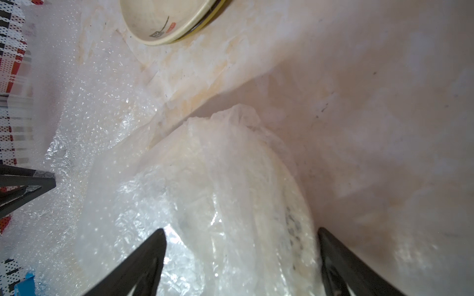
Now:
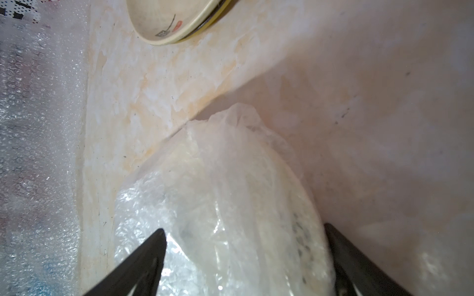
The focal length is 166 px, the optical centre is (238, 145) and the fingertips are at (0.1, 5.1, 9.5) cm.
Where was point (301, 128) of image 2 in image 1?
[287, 122]
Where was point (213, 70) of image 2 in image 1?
[206, 70]
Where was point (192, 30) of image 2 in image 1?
[186, 32]
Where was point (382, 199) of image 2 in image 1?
[357, 183]
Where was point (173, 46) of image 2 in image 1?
[167, 46]
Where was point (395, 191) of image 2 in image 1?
[367, 175]
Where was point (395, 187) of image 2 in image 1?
[366, 171]
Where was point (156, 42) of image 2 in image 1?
[150, 42]
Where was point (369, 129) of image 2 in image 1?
[344, 122]
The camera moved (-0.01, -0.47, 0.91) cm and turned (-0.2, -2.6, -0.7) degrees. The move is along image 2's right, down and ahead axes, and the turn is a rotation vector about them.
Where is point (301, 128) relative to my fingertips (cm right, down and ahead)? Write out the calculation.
In image 1: (287, 122)
Lens distortion: small
With the camera's turn undone = (287, 122) rotated by (0.2, 2.6, 0.7) degrees = (296, 122)
Disparity in y = 122 - 128 = -6 px, too small to triangulate
Depth by eye: about 10.2 cm
Right of the camera = (x - centre x) * depth / focal length = (301 - 238) * 10.2 / 166 = 3.9 cm
Down from the camera = (y - centre y) * depth / focal length = (128 - 145) * 10.2 / 166 = -1.0 cm
Offset = (right, down, depth) - fingertips = (3.9, -1.0, 10.2) - (0.1, 5.1, 9.5) = (3.8, -6.1, 0.7) cm
Between the fingers? no
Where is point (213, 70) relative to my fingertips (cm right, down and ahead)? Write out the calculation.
In image 1: (206, 70)
Lens distortion: small
With the camera's turn undone = (206, 70) rotated by (0.2, 2.6, 0.7) degrees = (215, 70)
Disparity in x = 215 - 213 = 2 px, too small to triangulate
Depth by eye: about 13.6 cm
Right of the camera: about -2.0 cm
Down from the camera: about -5.7 cm
Offset = (right, down, depth) - fingertips = (-2.0, -5.7, 13.6) - (0.1, 5.1, 9.5) = (-2.1, -10.8, 4.1) cm
Between the fingers? no
